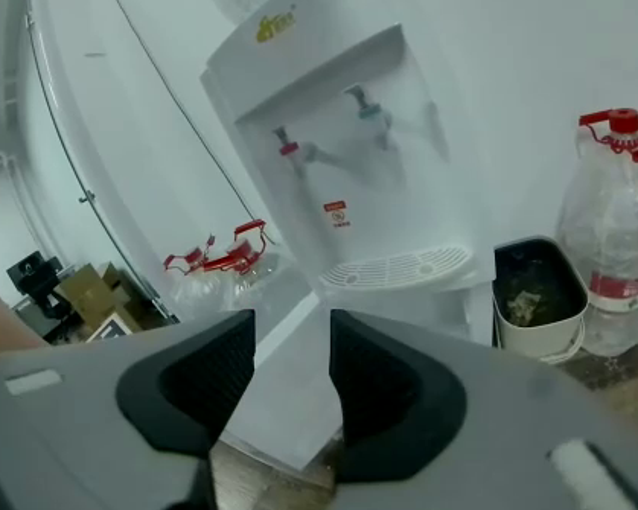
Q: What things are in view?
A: A white water dispenser, clear plastic bottles with red caps and handles, a small bin, cardboard boxes and a gripper are in view.
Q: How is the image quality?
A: Slightly soft, with wide-angle distortion.
Q: Estimate how far from the lens the surface at (421, 201) is. Answer in centimetres. Format: JSON
A: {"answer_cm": 29.0}
Q: Say the depth of the surface at (252, 57). Answer in centimetres. Format: JSON
A: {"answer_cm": 20.3}
Q: am i right that the red-and-white sticker at (335, 213) is further from camera than the surface at (287, 370)
Format: JSON
A: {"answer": false}
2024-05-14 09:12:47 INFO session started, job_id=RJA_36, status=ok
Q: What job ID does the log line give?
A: RJA_36
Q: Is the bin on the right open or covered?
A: The bin is open at the top, with some waste visible inside.
Q: For this image, is the camera closer to the surface at (319, 408) or not, when compared with the surface at (379, 40)? Format: JSON
A: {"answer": false}
